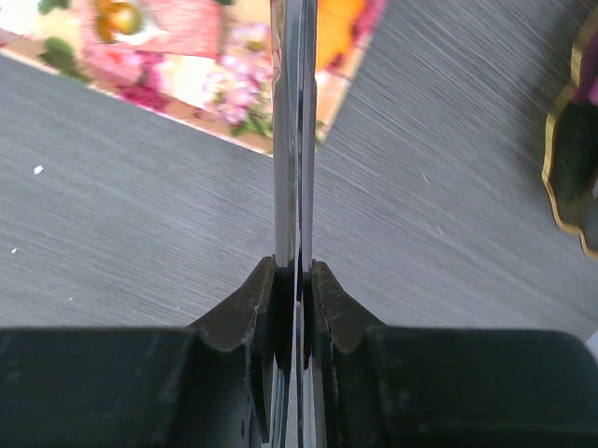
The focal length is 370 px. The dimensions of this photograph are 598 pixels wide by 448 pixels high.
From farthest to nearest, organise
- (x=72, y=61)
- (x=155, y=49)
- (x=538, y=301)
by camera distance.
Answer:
(x=538, y=301) → (x=72, y=61) → (x=155, y=49)

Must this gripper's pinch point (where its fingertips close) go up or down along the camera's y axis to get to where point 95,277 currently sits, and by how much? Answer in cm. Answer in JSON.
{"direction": "down", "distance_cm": 2.1}

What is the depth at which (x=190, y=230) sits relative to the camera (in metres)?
0.262

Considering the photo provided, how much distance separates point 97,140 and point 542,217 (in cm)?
34.9

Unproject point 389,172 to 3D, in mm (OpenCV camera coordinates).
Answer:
(66, -38, 271)

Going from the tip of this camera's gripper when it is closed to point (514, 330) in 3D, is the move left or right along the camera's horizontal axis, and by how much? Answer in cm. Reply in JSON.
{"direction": "right", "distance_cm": 2.3}

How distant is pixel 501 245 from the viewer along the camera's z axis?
0.315m

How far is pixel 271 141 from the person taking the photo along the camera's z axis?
240 millimetres

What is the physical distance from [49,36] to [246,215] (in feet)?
0.505

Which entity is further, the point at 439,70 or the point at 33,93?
the point at 439,70

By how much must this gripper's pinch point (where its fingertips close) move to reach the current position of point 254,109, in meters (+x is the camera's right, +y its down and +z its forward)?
(-0.027, -0.091, 0.085)

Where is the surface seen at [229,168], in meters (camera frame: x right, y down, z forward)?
(-0.048, -0.038, 0.250)

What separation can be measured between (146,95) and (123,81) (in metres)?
0.015

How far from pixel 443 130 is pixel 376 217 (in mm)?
80

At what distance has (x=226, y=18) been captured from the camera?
0.211 m

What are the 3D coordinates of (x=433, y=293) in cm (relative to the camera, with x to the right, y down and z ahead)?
(11.7, 6.2, 32.2)

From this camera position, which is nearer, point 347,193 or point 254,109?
point 254,109

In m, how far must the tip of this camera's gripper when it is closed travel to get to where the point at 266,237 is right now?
0.127

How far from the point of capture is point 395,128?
25.9 centimetres

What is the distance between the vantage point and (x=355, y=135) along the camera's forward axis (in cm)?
25.6

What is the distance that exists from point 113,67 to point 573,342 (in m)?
0.246

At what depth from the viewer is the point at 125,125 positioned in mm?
228

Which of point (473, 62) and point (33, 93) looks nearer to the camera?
point (33, 93)

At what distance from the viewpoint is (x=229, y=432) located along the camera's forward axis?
63 mm

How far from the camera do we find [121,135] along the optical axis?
230 mm

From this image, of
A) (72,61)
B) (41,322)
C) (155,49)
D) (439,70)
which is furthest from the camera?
(41,322)
